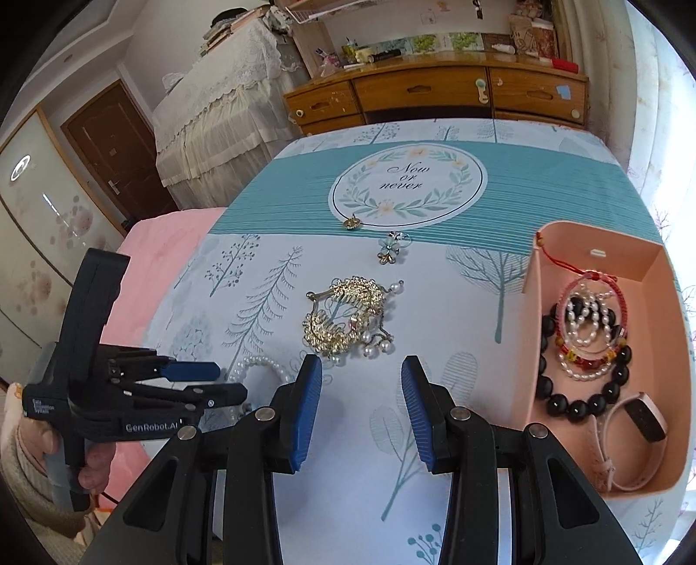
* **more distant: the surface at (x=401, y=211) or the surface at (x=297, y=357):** the surface at (x=401, y=211)
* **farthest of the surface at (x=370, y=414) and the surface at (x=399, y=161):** the surface at (x=399, y=161)
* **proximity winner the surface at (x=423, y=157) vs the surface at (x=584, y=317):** the surface at (x=584, y=317)
